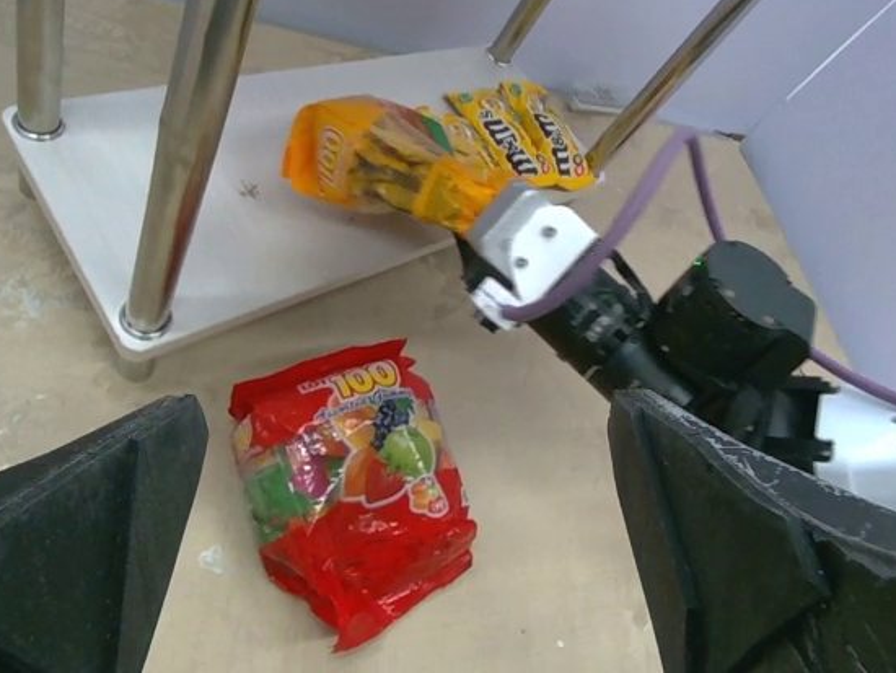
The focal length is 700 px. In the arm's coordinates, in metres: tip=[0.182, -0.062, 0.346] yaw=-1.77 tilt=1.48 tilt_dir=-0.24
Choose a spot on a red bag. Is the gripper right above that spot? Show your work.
Red bag: pixel (365, 527)
Going straight down, the gripper lands at: (178, 656)
Error right in the image ~ 0.090 m
Error up in the image ~ 0.073 m
Image right, in the arm's axes = (cos(yaw), sin(yaw)) = (cos(-1.77), sin(-1.77)) = (-0.198, -0.980)
Image up, in the arm's axes = (-sin(yaw), cos(yaw)) = (0.980, -0.198)
Move = error right * image right + error up * image up = 0.090 * (-0.198, -0.980) + 0.073 * (0.980, -0.198) = (0.054, -0.103) m
New position = tip + move = (0.182, -0.062) + (0.054, -0.103) = (0.236, -0.165) m
Length of the move = sqrt(0.054**2 + (-0.103)**2) = 0.116 m
Lined up (within 0.02 m)? 0.116 >= 0.02, so no
